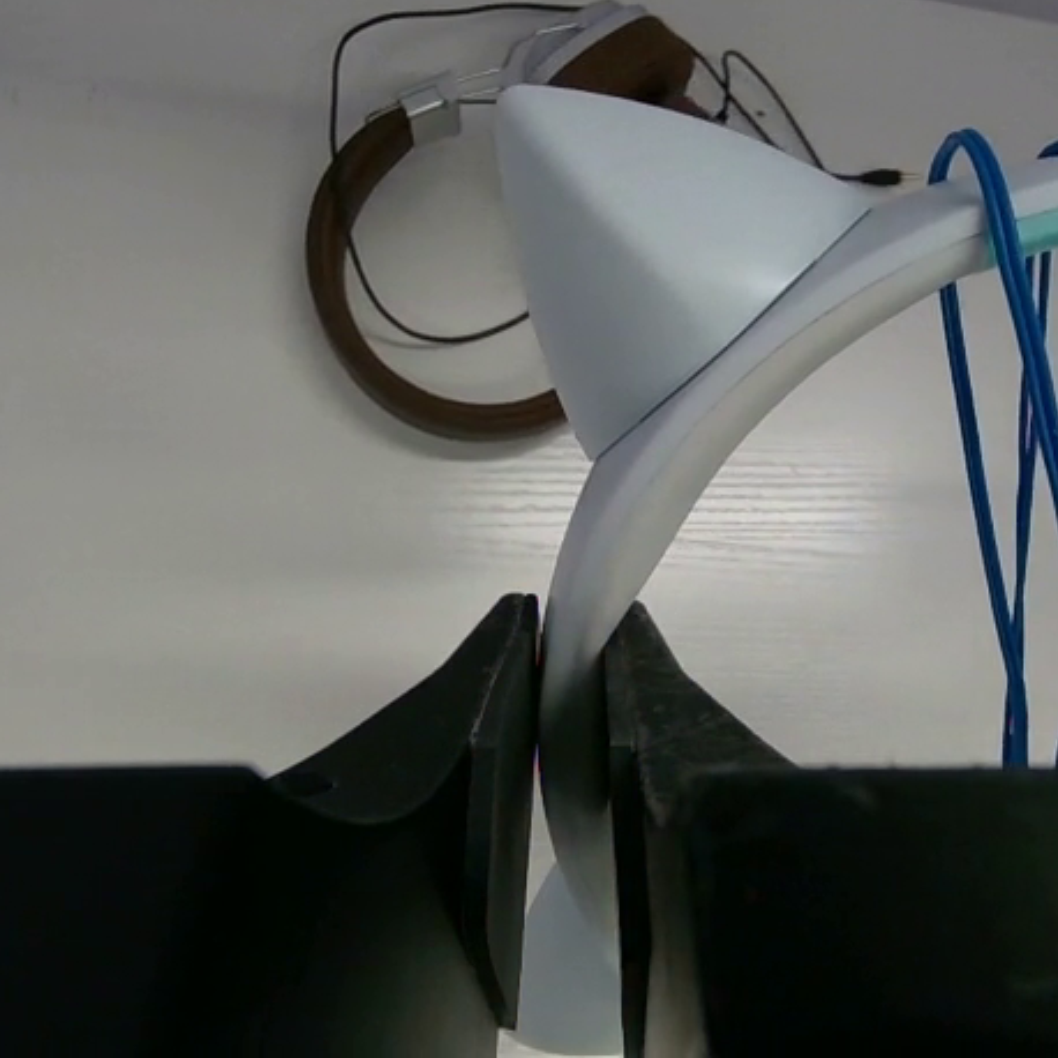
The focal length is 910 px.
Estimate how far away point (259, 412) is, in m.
0.377
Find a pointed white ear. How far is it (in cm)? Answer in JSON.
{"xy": [664, 227], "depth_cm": 10.7}
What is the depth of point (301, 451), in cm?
37.9
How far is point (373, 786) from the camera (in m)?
0.074
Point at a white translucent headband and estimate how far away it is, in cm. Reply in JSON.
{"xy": [701, 271], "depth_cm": 10.6}
